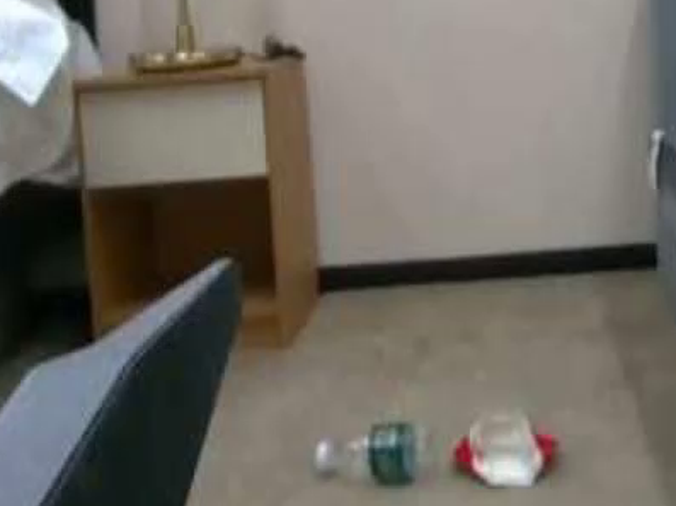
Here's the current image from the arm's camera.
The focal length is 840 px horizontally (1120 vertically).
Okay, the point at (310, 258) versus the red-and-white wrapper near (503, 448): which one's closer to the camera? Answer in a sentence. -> The red-and-white wrapper near (503, 448) is nearer the lens.
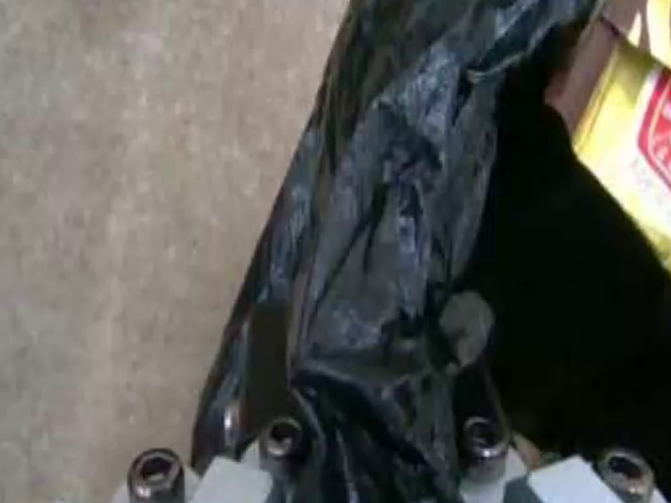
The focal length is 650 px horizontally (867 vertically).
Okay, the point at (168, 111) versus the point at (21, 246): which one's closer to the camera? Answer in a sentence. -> The point at (21, 246) is nearer the lens.
